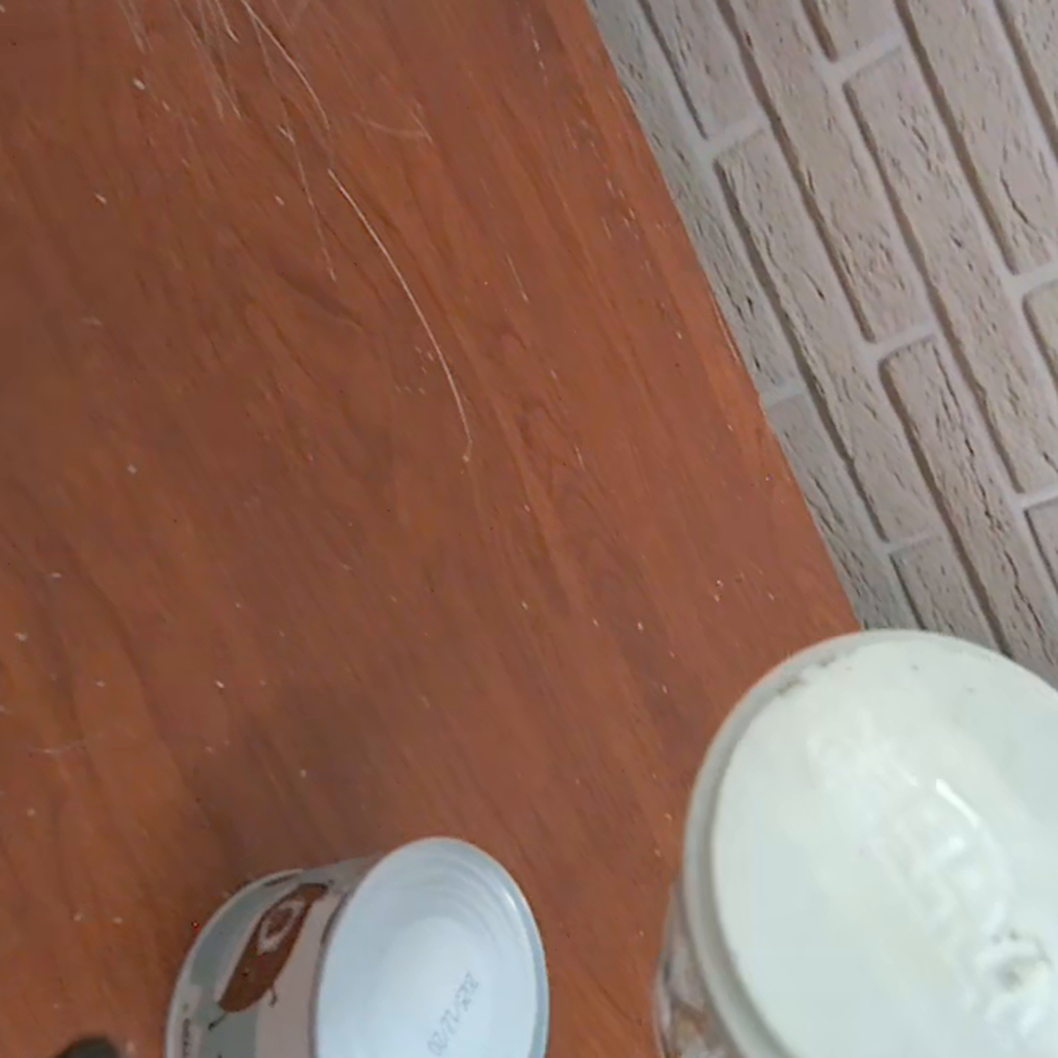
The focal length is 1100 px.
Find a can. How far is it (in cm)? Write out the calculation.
Pixel: (362, 993)
Opposite edges: (171, 1009), (545, 1021)
Size in pixels = sqrt((545 - 171)^2 + (1021 - 1009)^2) = 374 px
True size ≈ 9.5 cm
Depth = focal length * true size / size in pixels = 1100 * 9.5 / 374 = 27.9 cm
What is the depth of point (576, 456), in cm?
48.8
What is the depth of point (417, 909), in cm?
27.7
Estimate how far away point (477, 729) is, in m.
0.394
